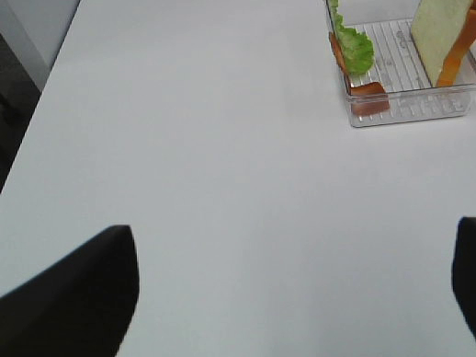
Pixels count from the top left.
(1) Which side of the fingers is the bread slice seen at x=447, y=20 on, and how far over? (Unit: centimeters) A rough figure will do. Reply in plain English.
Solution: With respect to the gripper tips, the lateral displacement of the bread slice seen at x=447, y=20 is 16 cm to the right.
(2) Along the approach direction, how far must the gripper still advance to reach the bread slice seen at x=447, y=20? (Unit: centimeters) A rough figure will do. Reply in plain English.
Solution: The approach-axis offset between the TCP and the bread slice seen at x=447, y=20 is 37 cm.
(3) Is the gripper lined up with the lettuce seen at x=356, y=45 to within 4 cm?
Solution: Nope
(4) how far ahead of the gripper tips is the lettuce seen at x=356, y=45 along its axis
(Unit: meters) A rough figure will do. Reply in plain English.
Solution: The along-axis distance from the fingertips to the lettuce seen at x=356, y=45 works out to 0.39 m.
